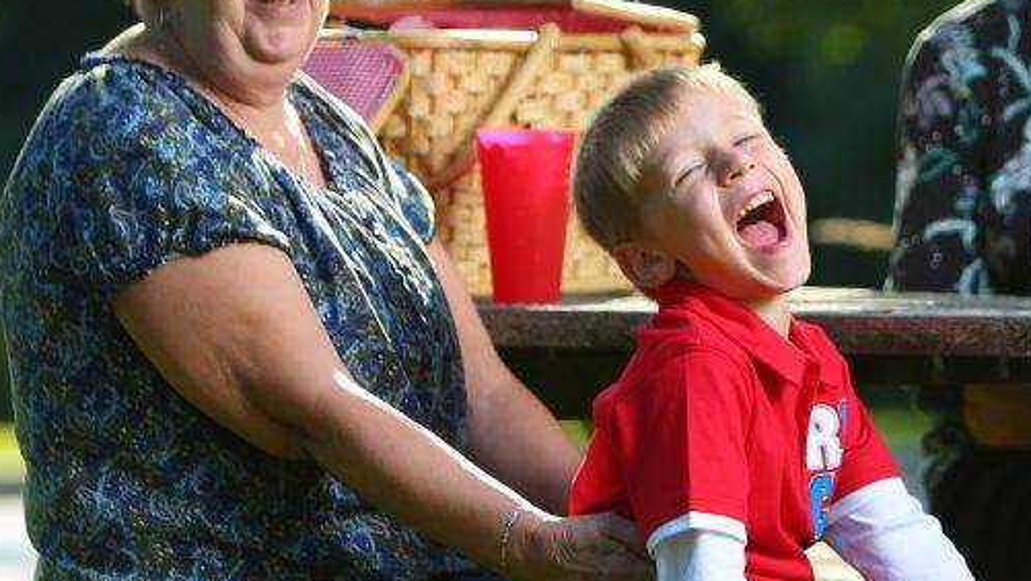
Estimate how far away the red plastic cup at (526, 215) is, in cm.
814.8
